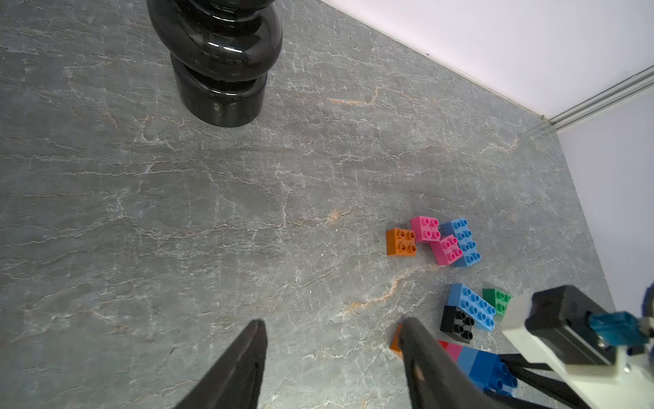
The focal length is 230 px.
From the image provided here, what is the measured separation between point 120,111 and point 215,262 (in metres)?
0.169

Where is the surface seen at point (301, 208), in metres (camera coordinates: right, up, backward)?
(-0.033, -0.008, -0.275)

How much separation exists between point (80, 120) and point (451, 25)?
587 mm

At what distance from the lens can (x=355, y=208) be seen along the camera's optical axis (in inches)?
12.03

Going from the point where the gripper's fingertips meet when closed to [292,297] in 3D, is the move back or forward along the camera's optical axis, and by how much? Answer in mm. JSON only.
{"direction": "forward", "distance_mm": 147}

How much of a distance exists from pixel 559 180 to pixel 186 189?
801 mm

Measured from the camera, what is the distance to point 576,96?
2.044ft

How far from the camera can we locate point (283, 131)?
295mm

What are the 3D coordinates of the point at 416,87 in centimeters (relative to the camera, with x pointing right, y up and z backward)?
(16.5, 20.5, -44.1)

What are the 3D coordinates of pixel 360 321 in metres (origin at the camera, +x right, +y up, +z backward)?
(0.035, -0.129, -0.264)

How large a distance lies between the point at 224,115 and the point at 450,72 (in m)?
0.495

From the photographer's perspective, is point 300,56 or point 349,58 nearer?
point 300,56

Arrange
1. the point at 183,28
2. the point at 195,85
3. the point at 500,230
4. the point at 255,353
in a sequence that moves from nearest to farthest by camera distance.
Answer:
the point at 255,353, the point at 183,28, the point at 195,85, the point at 500,230

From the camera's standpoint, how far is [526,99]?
616 mm

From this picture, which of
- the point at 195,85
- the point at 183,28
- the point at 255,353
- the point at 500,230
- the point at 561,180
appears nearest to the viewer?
the point at 255,353

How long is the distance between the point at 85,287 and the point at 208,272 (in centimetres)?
8.7

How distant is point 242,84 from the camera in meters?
0.228

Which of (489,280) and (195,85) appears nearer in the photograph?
(195,85)

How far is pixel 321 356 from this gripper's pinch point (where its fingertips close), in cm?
17.3

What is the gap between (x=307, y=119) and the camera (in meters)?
0.315

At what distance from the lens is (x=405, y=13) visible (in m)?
0.430

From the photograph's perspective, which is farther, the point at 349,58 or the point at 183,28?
the point at 349,58

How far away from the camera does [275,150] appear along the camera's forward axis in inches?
11.13

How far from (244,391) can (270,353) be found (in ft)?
0.542

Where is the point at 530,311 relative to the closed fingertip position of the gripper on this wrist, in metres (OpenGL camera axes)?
(0.132, -0.017, -0.056)

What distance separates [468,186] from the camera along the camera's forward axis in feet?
1.365

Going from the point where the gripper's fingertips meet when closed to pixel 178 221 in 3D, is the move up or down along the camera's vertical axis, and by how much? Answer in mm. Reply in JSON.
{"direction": "up", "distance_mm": 33}
